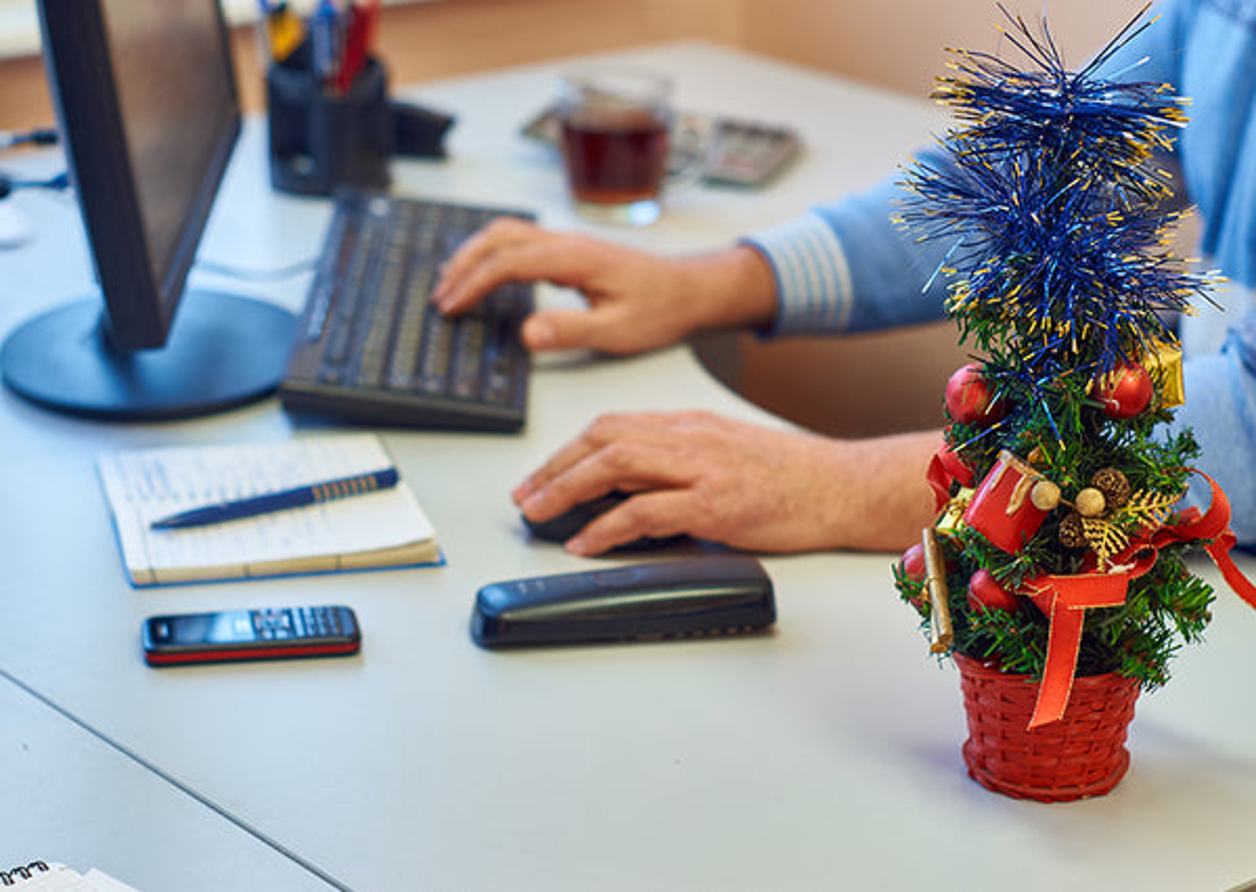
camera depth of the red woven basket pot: 1.04 m.
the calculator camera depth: 1.87 m.
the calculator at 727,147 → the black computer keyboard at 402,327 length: 0.51 m.
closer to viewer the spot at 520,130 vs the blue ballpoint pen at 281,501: The blue ballpoint pen at 281,501.
